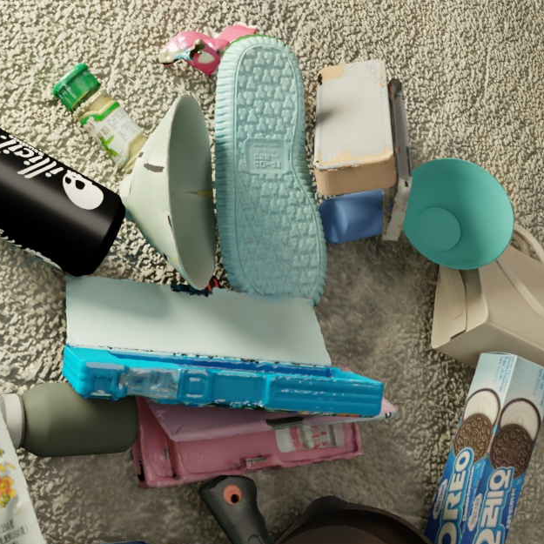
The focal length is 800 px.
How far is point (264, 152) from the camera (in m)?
0.746
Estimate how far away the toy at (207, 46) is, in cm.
80.9
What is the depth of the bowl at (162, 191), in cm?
71.3
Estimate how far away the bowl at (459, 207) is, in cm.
82.9
